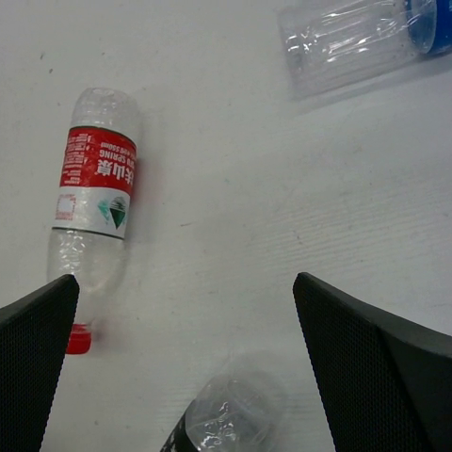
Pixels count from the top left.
Q: If the gripper needs to retreat from the cap near <80, 339>, does it go right or left from the camera's viewpoint?
A: right
Q: After turning this image 90 degrees to the right, is the bottle near <86, 249> in the top or bottom half?
A: top
